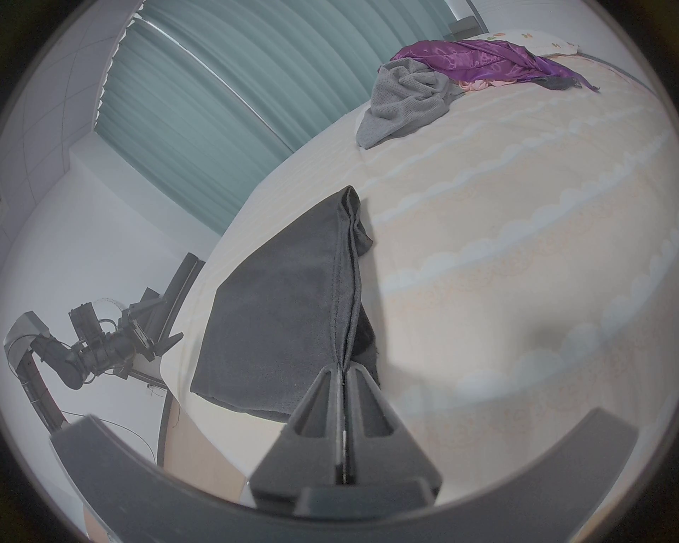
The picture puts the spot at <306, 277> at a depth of 164 mm.
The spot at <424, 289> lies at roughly 111 mm from the camera.
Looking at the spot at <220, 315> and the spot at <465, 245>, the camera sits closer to the spot at <465, 245>.
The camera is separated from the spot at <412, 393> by 81 mm.
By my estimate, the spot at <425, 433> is 66 mm from the camera.
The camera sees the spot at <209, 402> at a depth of 187 mm.
